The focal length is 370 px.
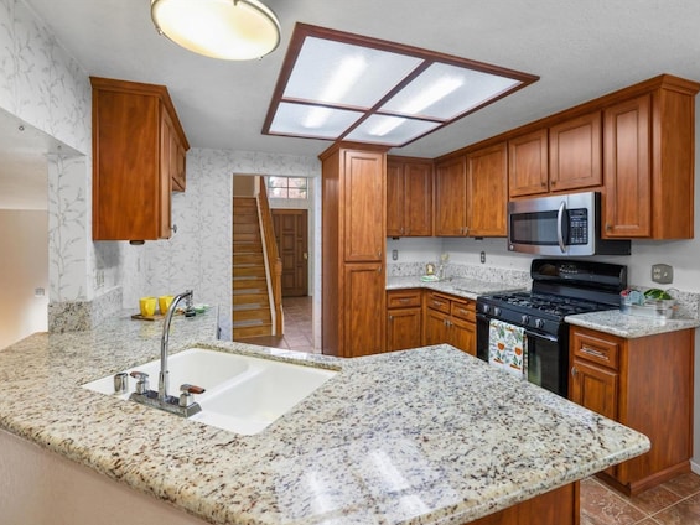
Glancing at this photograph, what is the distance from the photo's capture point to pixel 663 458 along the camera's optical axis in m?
2.12

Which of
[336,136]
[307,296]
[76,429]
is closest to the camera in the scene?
[76,429]

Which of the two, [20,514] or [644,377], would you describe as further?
[644,377]

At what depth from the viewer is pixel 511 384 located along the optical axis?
3.90 feet

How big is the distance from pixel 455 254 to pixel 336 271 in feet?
5.45

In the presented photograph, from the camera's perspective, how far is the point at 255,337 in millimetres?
5078

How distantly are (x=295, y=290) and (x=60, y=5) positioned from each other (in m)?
7.54

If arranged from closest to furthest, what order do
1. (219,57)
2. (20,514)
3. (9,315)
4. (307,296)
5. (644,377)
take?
(20,514), (219,57), (644,377), (9,315), (307,296)

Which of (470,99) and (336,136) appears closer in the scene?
(470,99)

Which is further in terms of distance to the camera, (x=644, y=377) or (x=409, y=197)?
(x=409, y=197)

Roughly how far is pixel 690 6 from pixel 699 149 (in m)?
1.09

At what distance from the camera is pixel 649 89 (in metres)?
2.13

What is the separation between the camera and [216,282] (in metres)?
3.97

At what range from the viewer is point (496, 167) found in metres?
3.39

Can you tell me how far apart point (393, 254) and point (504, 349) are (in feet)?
6.34

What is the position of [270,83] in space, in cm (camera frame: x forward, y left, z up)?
(221, 47, 106)

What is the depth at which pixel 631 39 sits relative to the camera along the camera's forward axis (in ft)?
5.54

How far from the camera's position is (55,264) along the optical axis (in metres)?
2.06

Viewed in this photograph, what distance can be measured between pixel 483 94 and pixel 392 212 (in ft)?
6.02

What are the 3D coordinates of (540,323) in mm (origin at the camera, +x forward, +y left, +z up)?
(2474, -1296, -416)

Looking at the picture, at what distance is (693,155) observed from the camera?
2186mm

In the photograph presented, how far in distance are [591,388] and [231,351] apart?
2074mm

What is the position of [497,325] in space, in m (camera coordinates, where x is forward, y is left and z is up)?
(2.87, -1.16, -0.49)
